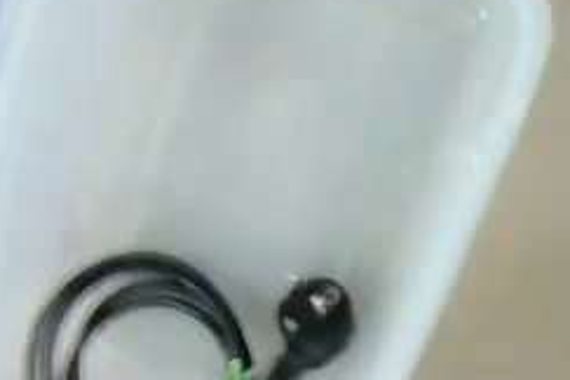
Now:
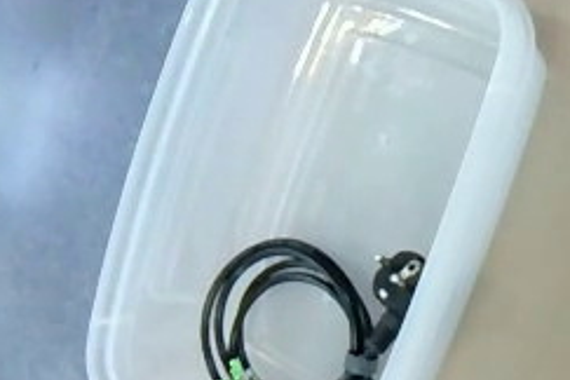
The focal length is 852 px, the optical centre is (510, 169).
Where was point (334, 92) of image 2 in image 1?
[206, 38]
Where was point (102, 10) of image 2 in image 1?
out of view
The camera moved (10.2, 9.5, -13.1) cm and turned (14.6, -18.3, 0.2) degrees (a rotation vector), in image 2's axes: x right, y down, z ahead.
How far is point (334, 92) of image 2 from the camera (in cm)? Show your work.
Match in image 1: (206, 38)
Lens distortion: too large to triangulate
Depth ~ 56.4 cm
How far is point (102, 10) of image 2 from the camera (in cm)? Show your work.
Match in image 1: out of view, so can't triangulate
Depth ~ 183.5 cm
